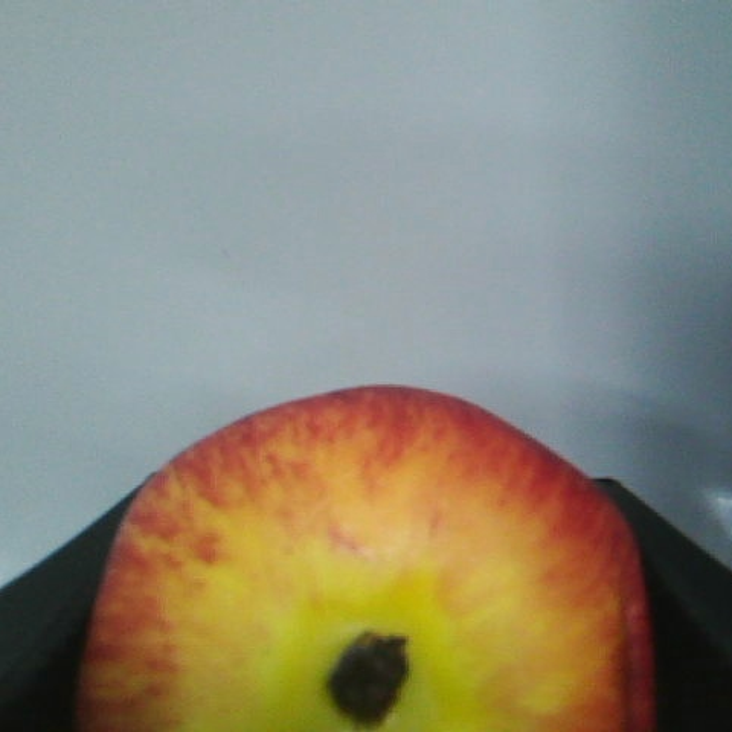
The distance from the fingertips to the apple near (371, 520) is 43 mm.
